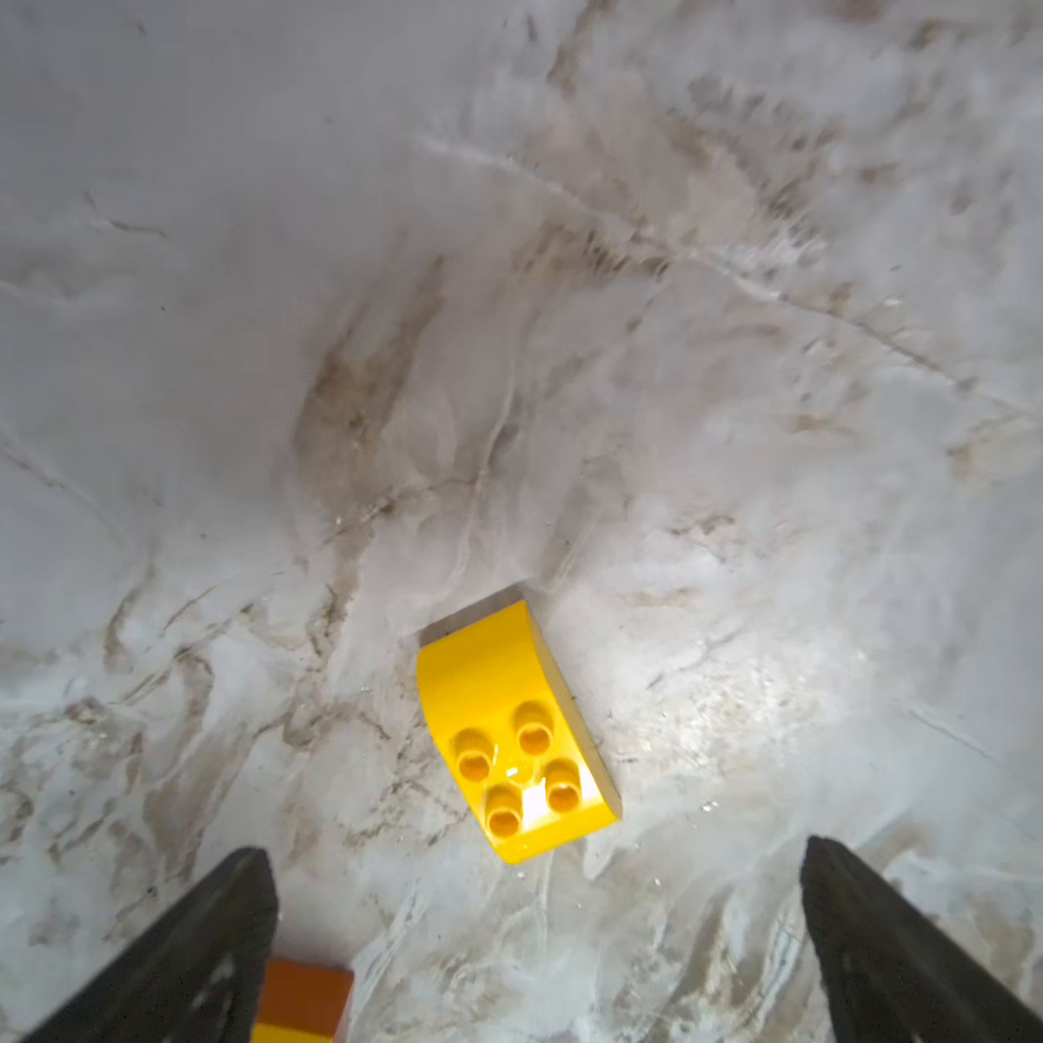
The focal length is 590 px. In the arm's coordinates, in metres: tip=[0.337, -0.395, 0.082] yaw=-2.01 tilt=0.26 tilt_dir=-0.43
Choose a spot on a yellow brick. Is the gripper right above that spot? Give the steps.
Yellow brick: pixel (514, 734)
Going straight down, the gripper lands at: (538, 723)
Error right in the picture ≈ -0.006 m
Error up in the picture ≈ -0.003 m
Picture right, in the arm's axes = (cos(yaw), sin(yaw)) = (cos(-2.01), sin(-2.01)) = (-0.425, -0.905)
Picture up, in the arm's axes = (-sin(yaw), cos(yaw)) = (0.905, -0.425)
Move = error right × picture right + error up × picture up = -0.006 × (-0.425, -0.905) + (-0.003) × (0.905, -0.425) = (0.000, 0.007) m
Goal = tip + move = (0.337, -0.395) + (0.000, 0.007) = (0.337, -0.388) m
Distance to move = √(0.000² + 0.007²) = 0.007 m
Lined up (within 0.02 m)? 0.007 < 0.02, so yes
